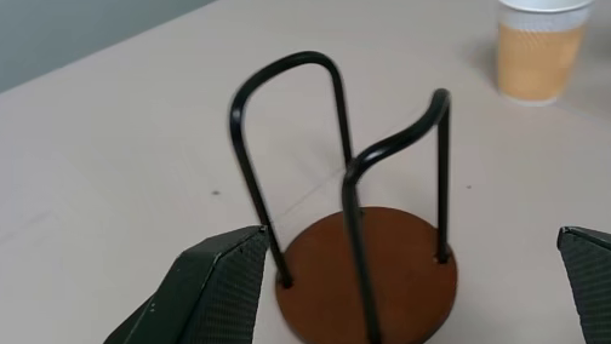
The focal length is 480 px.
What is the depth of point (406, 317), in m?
0.250
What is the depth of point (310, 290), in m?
0.270
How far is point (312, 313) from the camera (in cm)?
25.8
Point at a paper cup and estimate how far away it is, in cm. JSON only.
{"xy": [530, 63], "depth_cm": 36.1}
